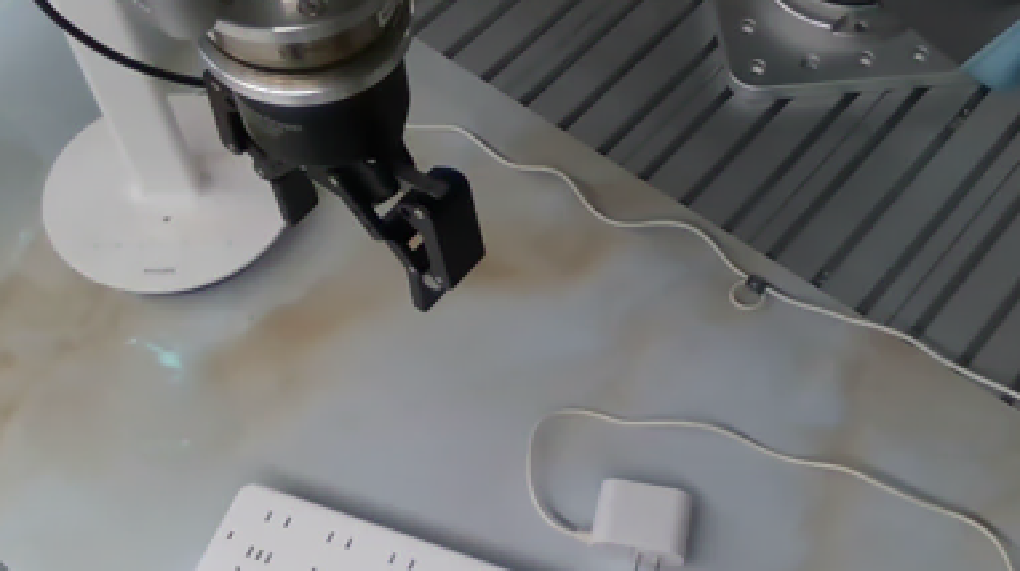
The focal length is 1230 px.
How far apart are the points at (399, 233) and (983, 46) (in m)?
0.504
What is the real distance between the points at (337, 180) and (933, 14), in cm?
52.7
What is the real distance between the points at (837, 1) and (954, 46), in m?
0.127
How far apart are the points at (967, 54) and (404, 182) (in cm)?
51.6
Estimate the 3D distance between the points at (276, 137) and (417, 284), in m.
0.113
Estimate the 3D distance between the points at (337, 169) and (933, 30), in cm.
53.1
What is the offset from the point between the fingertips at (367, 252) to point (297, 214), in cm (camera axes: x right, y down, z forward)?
-3.8, -2.1, 0.8
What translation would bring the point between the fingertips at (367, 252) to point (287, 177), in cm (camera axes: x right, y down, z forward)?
-3.8, -3.7, -1.7
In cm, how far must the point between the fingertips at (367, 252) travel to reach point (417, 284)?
5.7
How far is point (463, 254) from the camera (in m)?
0.581
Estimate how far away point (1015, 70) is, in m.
0.880
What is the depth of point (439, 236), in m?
0.553
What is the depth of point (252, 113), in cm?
51.7
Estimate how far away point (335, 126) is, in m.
0.513
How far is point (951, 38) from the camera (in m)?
0.899
